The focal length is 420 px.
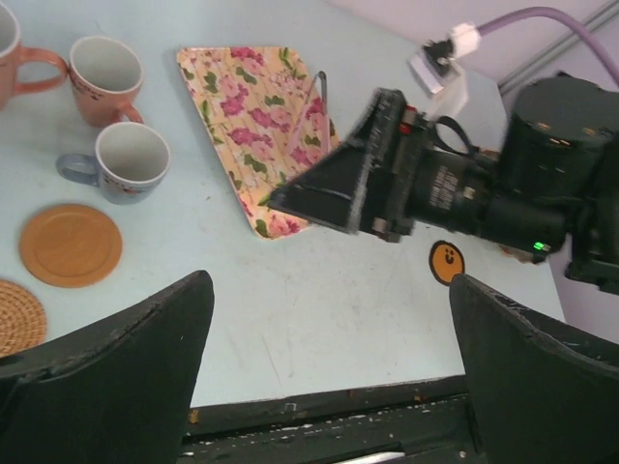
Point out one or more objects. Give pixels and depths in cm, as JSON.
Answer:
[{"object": "small pink-orange mug", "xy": [104, 73], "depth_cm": 46.7}, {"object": "floral tray", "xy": [250, 116], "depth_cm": 61.2}]

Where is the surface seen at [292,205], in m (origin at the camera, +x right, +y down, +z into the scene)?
(-0.012, -0.020, 0.309)

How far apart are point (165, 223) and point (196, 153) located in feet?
0.356

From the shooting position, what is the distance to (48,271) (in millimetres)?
421

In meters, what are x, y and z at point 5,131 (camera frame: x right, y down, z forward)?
(-0.317, -0.105, 0.450)

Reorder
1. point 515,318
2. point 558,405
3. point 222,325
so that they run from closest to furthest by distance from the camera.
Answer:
1. point 558,405
2. point 515,318
3. point 222,325

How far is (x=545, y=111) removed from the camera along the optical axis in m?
0.216

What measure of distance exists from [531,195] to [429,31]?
0.780m

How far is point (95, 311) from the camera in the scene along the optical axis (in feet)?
1.422

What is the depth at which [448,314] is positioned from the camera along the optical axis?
680 millimetres

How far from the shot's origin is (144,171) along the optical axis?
0.465 meters

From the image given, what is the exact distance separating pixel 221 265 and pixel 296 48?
0.416m

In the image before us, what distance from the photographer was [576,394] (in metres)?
0.068

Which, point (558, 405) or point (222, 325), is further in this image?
point (222, 325)

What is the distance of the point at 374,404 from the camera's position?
0.561 m

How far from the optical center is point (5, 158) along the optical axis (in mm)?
442

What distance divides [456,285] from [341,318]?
0.450 meters
